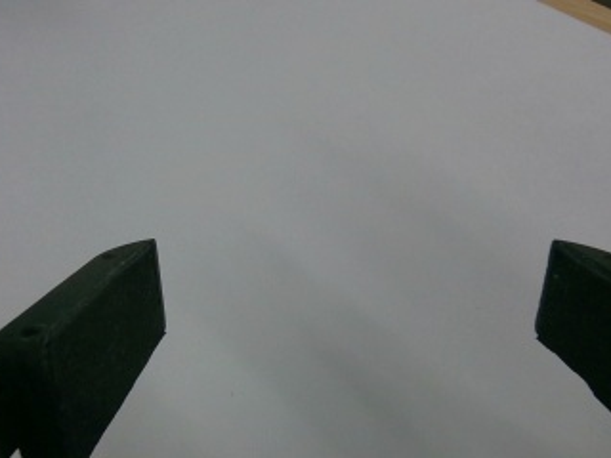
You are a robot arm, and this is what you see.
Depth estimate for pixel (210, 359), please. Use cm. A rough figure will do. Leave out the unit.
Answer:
16
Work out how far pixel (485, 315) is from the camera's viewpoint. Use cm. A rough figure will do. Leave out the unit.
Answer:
18
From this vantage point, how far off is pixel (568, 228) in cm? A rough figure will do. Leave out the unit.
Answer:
21
